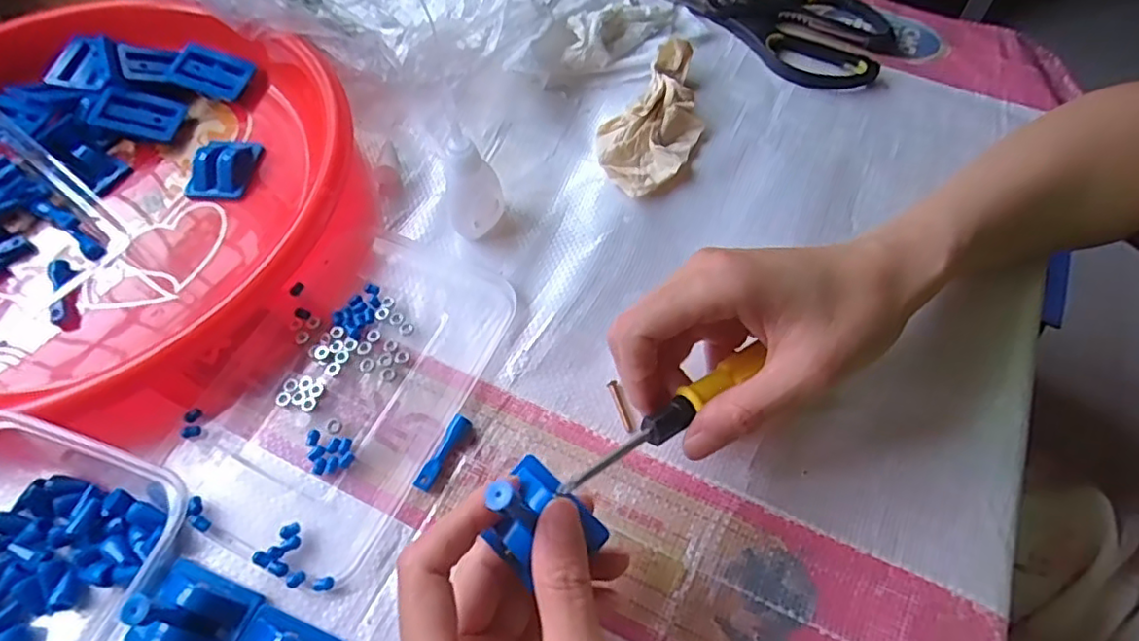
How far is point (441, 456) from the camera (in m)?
0.289
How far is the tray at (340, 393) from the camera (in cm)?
31.3
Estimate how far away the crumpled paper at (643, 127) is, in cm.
39.0
